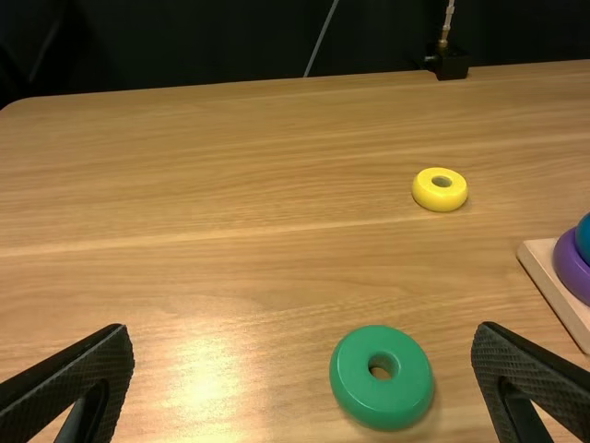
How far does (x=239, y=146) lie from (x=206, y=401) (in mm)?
291

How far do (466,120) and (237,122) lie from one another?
291 mm

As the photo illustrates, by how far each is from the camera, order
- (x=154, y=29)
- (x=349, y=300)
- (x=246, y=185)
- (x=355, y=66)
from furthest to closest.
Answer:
(x=355, y=66)
(x=154, y=29)
(x=246, y=185)
(x=349, y=300)

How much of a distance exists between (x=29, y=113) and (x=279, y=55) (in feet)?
1.288

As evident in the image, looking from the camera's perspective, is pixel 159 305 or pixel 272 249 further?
pixel 272 249

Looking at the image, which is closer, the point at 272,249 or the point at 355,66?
the point at 272,249

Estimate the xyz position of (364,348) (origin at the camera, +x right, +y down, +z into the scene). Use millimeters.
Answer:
(38, 74, 207)

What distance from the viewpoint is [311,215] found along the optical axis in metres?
0.326

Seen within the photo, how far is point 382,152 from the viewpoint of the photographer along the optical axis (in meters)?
0.402

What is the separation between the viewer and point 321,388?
21.0 centimetres

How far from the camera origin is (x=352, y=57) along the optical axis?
2.056 feet

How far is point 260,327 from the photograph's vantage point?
0.797ft

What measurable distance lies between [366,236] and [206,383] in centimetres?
16.6

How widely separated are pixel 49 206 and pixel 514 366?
1.335 feet

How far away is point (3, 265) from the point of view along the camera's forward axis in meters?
0.296

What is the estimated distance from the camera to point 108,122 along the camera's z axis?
489 millimetres

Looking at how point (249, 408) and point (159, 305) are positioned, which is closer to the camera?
point (249, 408)

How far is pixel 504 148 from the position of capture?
1.311 feet

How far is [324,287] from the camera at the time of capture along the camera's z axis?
0.872 feet

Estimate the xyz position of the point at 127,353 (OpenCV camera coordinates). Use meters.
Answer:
(-0.038, 0.030, 0.079)

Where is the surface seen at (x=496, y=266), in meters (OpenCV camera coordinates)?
(0.151, 0.036, 0.273)

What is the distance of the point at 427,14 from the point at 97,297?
639mm

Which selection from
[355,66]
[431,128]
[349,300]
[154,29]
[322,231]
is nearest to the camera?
[349,300]
